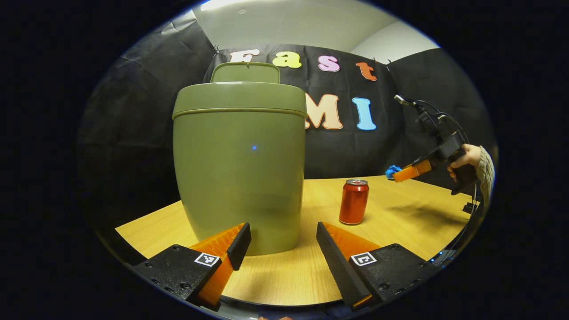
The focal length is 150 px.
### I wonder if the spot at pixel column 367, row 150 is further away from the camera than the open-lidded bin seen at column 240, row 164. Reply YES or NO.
YES

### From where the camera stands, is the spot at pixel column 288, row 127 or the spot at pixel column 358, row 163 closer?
the spot at pixel column 288, row 127

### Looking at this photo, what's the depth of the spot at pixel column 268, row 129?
157 mm

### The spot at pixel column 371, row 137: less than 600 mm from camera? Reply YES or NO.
NO

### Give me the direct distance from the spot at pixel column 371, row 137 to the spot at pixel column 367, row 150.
113 mm

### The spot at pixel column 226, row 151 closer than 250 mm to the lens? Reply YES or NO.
YES

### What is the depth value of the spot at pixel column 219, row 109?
140 mm

